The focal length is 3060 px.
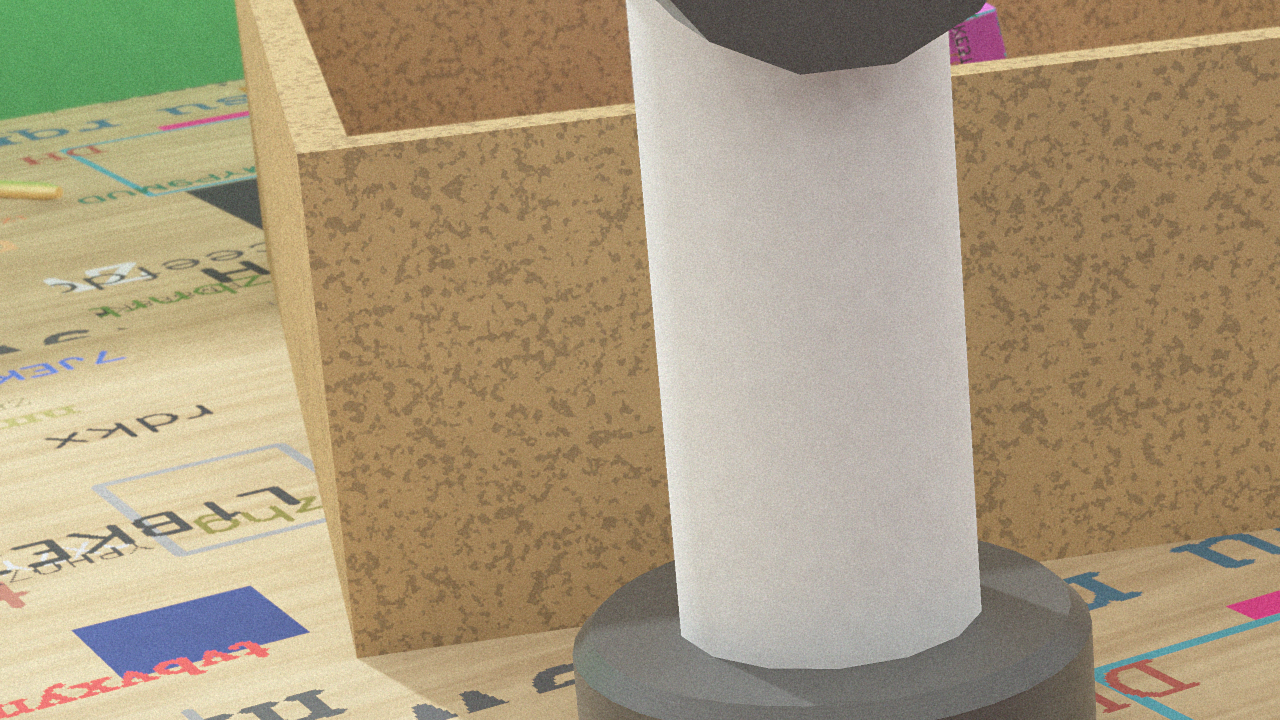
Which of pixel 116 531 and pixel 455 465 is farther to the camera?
pixel 116 531

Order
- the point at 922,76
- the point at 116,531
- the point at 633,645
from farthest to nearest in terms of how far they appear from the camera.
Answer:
the point at 116,531
the point at 633,645
the point at 922,76

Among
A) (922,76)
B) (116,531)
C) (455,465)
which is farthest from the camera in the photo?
(116,531)

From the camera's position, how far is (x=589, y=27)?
42.32 inches

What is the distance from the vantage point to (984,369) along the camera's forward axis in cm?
71.7

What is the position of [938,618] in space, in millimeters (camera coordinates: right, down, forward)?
(58, 50, 594)

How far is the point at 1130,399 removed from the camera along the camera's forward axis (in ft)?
2.379

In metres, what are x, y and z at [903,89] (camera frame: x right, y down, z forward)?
(0.049, -0.050, 0.564)

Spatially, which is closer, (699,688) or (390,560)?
(699,688)

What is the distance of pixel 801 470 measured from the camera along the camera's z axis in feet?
1.893

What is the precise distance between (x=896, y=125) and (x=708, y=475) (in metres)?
0.077

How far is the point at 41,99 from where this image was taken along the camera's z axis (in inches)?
57.55

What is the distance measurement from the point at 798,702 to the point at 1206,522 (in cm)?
19.7

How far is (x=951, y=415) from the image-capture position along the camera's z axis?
588 millimetres

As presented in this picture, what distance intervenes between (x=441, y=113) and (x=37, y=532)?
303mm

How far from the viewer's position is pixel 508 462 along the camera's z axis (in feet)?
2.307

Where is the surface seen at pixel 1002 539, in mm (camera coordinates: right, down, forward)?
(86, 43, 729)

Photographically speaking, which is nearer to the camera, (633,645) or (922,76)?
(922,76)

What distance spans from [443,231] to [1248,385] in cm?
19.7

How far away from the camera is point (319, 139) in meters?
0.689

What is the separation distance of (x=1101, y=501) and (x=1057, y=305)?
0.166 ft

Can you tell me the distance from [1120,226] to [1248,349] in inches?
1.79

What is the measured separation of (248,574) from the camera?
2.531 feet
